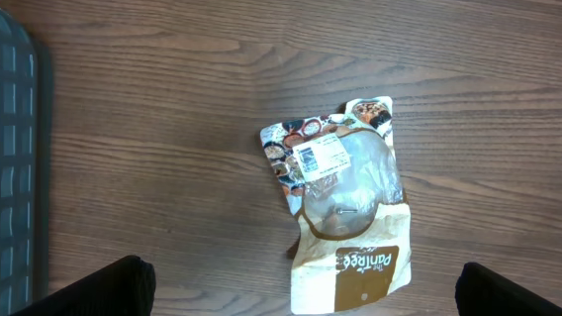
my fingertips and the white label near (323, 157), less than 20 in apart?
yes
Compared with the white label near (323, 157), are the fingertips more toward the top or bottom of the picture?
bottom
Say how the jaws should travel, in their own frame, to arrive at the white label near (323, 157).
right: 0.8 in, down: 2.5 in and forward: 8.5 in
